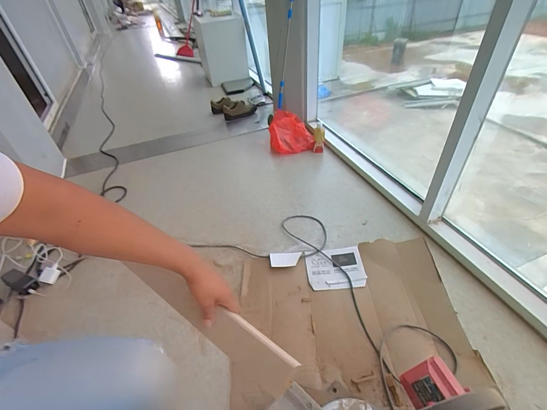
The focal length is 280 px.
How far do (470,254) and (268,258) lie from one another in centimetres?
72.8

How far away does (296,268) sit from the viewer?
1.046 meters

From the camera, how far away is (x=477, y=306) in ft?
2.949

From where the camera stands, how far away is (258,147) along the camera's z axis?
70.20 inches

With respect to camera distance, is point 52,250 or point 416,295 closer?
point 416,295

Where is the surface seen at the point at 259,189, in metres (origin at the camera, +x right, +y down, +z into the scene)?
(-0.070, -0.080, 1.460)

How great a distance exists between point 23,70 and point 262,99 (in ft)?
5.710

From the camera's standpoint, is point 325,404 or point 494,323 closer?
point 325,404

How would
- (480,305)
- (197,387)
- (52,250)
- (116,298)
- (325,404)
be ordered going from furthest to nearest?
1. (52,250)
2. (116,298)
3. (480,305)
4. (197,387)
5. (325,404)

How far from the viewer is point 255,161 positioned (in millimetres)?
1691

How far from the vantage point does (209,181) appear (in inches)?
61.81

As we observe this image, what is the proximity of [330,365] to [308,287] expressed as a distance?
0.252 meters

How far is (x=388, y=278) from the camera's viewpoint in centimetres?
97.7

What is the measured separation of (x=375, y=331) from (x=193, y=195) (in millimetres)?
1061

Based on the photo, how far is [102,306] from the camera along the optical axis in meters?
1.009

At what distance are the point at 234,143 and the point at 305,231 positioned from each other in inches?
35.18

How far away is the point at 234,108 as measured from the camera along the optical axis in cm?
203.7

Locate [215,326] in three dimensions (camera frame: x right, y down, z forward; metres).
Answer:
(-0.185, 0.387, 0.899)

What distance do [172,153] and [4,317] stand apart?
1.136 m

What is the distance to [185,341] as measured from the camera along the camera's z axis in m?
0.900

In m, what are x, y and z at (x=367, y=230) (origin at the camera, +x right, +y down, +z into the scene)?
(0.389, 0.105, 1.173)

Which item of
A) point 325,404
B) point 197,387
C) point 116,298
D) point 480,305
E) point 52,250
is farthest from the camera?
point 52,250

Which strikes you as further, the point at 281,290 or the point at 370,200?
the point at 370,200
